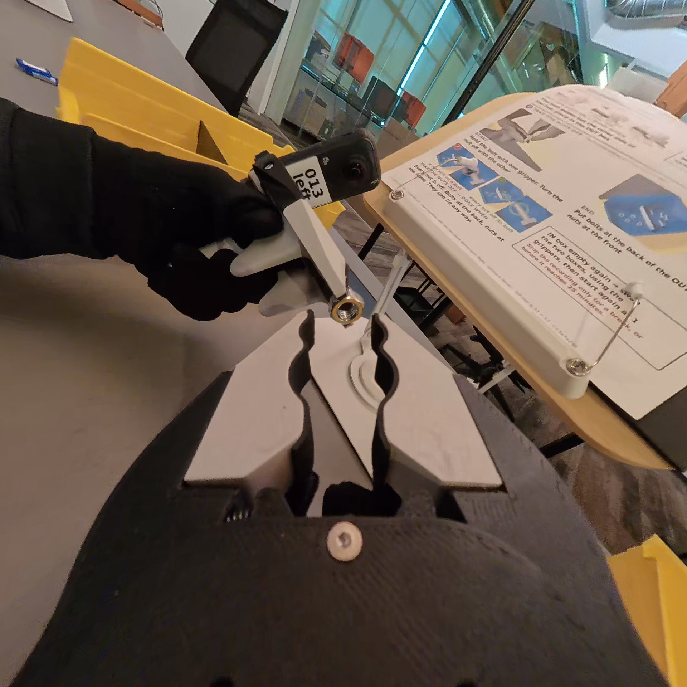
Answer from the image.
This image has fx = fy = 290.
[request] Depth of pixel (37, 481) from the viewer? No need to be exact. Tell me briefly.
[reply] Pixel (37, 481) has a depth from the camera of 15 cm.
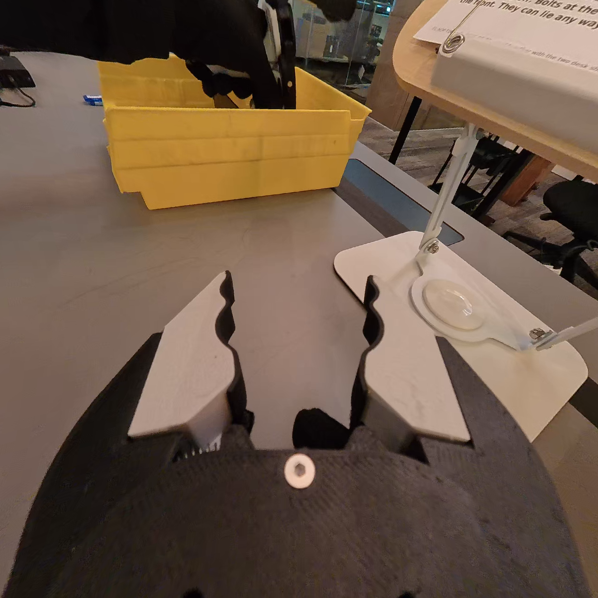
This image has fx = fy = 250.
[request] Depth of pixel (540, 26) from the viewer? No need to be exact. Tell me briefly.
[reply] Pixel (540, 26) has a depth from the camera of 14 cm.
